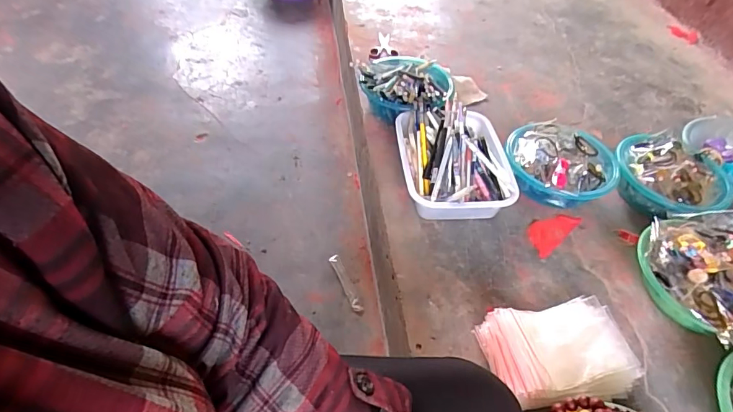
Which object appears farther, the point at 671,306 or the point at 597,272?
the point at 597,272

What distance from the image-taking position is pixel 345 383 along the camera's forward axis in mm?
375

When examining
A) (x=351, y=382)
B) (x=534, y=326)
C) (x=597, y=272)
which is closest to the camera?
(x=351, y=382)

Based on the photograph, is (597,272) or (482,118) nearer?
(597,272)

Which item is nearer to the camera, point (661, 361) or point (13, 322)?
point (13, 322)

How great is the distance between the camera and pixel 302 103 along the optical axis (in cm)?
147.2

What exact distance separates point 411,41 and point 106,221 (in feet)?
4.33

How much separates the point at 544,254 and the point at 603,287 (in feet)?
0.37

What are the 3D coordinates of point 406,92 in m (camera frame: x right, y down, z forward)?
(0.090, -0.256, 1.022)

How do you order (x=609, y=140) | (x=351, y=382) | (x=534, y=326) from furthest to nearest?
(x=609, y=140), (x=534, y=326), (x=351, y=382)

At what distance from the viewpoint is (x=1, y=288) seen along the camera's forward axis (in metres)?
0.17

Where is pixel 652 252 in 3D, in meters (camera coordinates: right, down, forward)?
(0.487, 0.080, 0.775)

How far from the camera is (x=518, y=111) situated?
3.842 ft

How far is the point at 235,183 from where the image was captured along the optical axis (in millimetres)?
1226

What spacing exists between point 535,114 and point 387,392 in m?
0.97

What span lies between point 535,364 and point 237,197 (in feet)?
2.78

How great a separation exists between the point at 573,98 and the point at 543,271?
0.62 meters

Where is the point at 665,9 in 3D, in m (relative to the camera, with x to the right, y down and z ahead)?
(1.060, -0.697, 1.613)

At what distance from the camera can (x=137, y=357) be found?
229 mm

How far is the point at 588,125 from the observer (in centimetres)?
115.4

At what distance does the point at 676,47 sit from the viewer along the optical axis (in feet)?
4.91

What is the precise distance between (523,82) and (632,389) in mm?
839

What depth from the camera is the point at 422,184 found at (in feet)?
2.89
